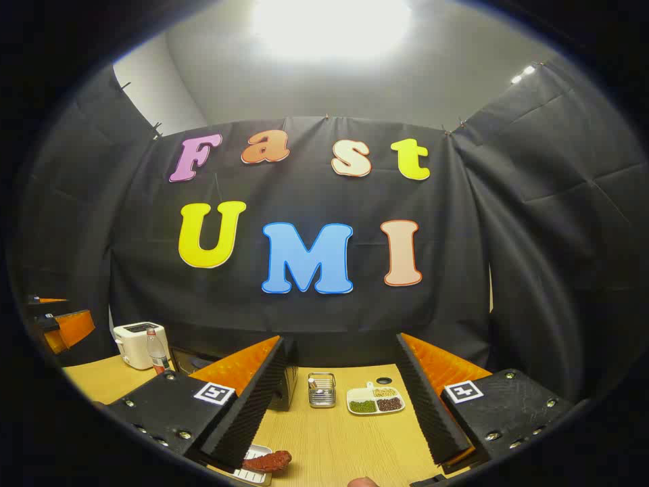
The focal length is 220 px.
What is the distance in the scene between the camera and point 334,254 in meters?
0.829

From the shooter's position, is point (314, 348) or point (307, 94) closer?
point (314, 348)

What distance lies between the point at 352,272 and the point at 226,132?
108.5cm

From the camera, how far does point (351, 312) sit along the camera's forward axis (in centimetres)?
77.9

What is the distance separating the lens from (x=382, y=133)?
1.009 metres

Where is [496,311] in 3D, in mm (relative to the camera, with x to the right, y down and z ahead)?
(715, 322, 660)

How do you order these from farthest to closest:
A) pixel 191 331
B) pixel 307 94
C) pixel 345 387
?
pixel 307 94
pixel 191 331
pixel 345 387

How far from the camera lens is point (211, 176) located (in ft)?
3.004

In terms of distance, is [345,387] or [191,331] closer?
[345,387]

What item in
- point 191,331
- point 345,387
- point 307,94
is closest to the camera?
point 345,387

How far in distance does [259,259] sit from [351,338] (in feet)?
1.625

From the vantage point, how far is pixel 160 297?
0.766 meters

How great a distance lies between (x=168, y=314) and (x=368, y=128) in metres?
1.450

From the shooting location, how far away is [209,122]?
189.6 centimetres

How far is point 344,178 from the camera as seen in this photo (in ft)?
2.999

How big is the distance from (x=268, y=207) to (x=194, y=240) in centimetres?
36.7

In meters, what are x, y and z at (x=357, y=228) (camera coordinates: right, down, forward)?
(0.133, -0.069, 0.857)

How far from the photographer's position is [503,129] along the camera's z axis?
60.8 cm

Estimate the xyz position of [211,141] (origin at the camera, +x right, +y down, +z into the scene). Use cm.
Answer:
(-64.1, -64.2, 97.4)

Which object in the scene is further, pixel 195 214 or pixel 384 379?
pixel 195 214

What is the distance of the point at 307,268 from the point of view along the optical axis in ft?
2.674

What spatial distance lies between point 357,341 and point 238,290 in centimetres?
51.3

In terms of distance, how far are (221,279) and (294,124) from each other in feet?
3.081
